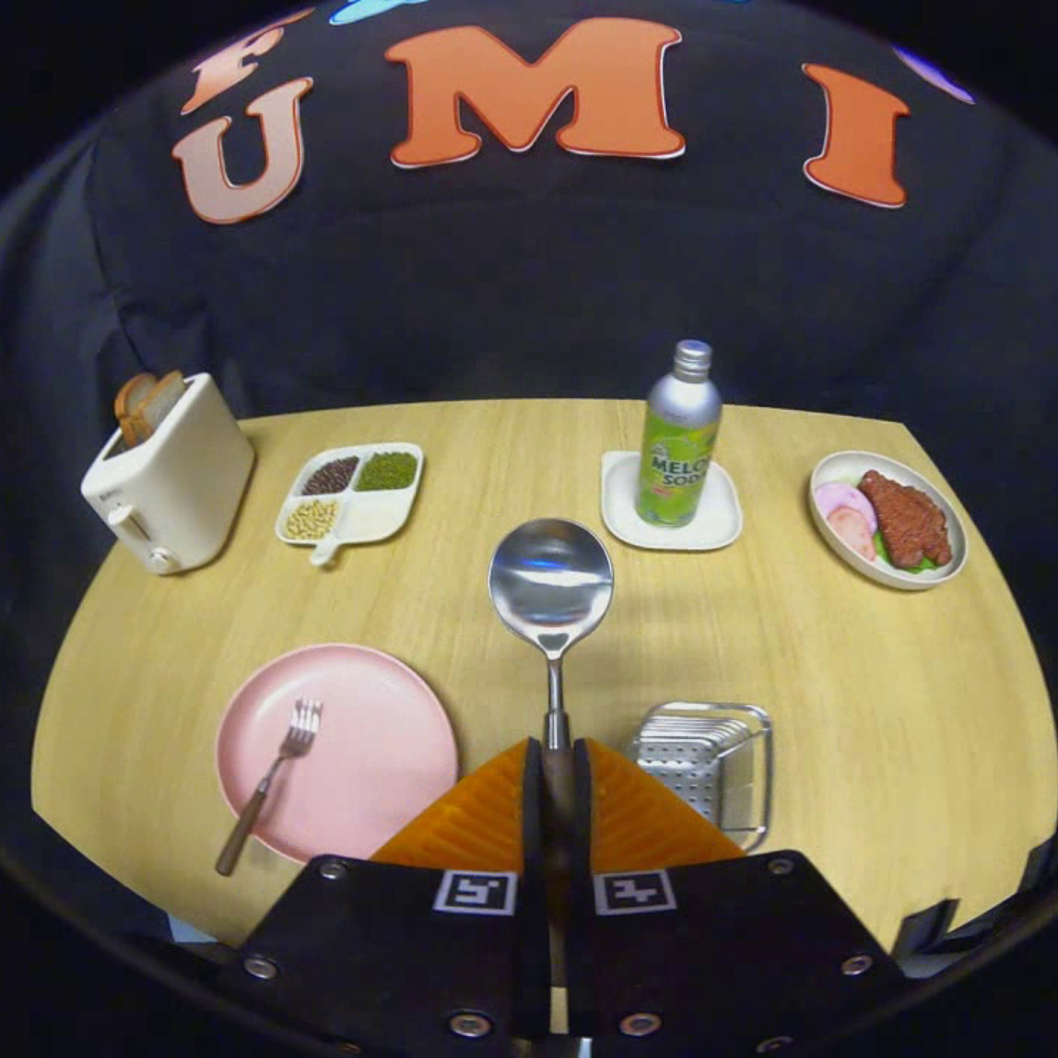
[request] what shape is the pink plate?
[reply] round
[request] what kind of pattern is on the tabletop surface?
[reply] light wood grain
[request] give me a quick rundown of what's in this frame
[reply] A gripper holds a spoon over a wooden table set with a toaster, a divided dish of beans, a green bottle on a white dish, a bowl of food, a pink plate with a fork and a metal wire basket, with large letters on a dark curtain behind.
[request] how far away is the fork at pixel x=250, y=822 from the camera in this shot
[reply] ~0.239 m
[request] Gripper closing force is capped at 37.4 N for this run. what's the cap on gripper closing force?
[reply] 37.4 N
